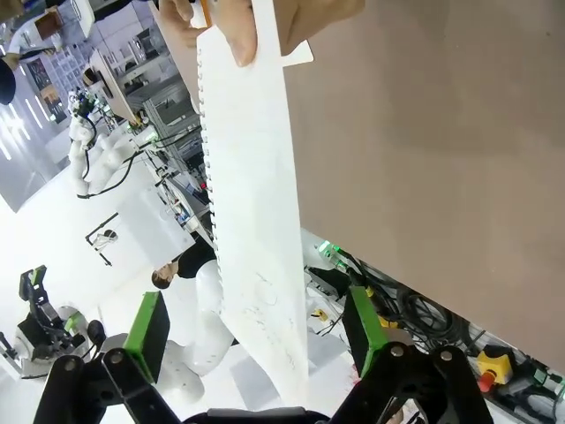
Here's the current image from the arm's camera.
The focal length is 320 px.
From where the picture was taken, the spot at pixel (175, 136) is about 278 centimetres away.
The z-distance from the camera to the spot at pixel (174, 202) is 308 centimetres.
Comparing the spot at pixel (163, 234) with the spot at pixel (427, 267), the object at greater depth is the spot at pixel (163, 234).
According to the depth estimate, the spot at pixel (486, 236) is 29 centimetres from the camera.
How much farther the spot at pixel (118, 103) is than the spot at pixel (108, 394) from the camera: 230 centimetres.
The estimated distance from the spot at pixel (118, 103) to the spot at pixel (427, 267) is 277 centimetres.
